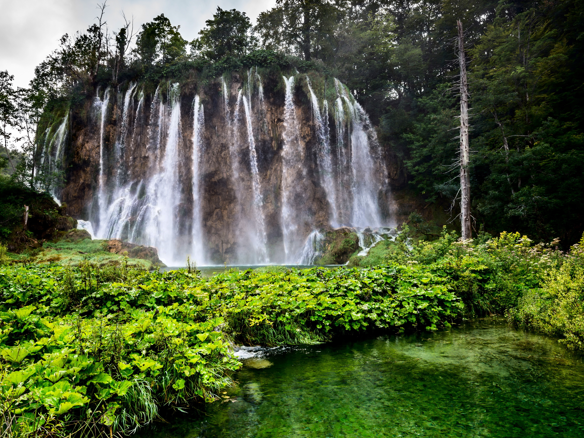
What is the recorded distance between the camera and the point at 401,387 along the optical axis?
3574 mm

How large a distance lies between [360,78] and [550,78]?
14082 millimetres

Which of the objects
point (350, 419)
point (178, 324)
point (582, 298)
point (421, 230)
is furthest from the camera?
point (421, 230)

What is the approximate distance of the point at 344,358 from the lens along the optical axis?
4.61m

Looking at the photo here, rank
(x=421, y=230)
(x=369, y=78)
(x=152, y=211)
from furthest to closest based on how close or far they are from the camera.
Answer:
(x=369, y=78)
(x=152, y=211)
(x=421, y=230)

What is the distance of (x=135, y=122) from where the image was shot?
2705 cm

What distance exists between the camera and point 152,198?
81.3 feet

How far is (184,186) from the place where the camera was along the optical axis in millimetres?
25158

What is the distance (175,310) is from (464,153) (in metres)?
13.6

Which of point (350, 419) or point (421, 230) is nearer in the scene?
point (350, 419)

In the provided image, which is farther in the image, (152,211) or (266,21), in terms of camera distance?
(266,21)

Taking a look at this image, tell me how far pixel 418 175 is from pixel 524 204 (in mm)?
8527

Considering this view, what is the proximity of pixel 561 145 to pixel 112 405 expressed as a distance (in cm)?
1998

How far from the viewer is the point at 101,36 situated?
32.4 m

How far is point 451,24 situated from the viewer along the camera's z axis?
84.8ft

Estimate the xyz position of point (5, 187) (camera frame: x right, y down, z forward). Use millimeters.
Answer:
(-16192, -1771, 18166)

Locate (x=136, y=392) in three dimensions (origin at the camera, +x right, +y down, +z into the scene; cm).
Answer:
(-138, 154, 283)

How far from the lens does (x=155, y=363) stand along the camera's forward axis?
2733 mm

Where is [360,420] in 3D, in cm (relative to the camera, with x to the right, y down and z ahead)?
(61, 180, 288)

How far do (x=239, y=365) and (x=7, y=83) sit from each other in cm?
3153

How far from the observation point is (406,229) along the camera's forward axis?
12348 mm

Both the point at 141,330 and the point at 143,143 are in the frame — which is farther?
the point at 143,143

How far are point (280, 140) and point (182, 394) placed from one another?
2393cm
